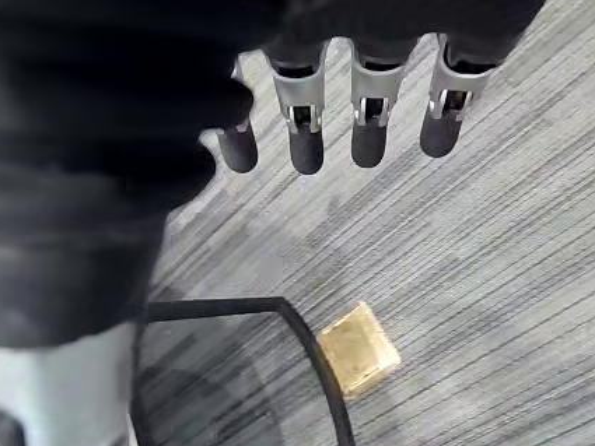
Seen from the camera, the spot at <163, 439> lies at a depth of 82.0 centimetres.
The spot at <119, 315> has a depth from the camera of 7.2 centimetres.
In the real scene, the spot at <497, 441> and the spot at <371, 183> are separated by 40.3 centimetres, point to point.
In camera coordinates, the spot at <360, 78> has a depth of 14.8 centimetres.
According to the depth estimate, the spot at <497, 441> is 54.6 centimetres from the camera.
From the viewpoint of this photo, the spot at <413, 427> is 59.9 centimetres away.
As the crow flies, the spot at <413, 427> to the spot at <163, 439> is 50.1 centimetres.
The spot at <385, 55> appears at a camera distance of 12.4 centimetres.
